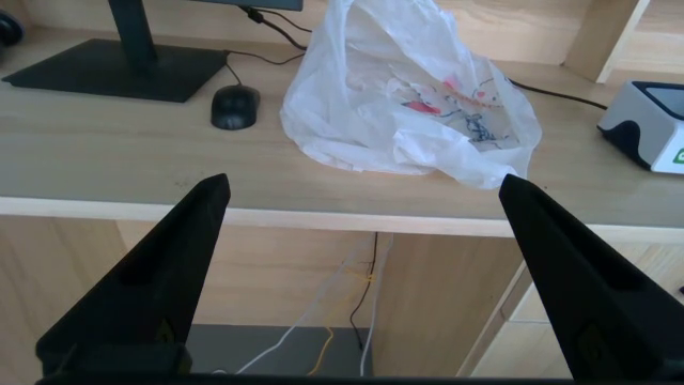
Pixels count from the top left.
### Imagine wiping the image blank with a sideways stroke beginning at the left border. Does the mouse vanish ahead of the centre point?
yes

### Starting at the mouse and applying the offset to the scanner twice, on which side of the scanner do you land, right or left?
right

### Which way should the wrist camera pan, right or left, to bring the scanner to the middle of the image?
right

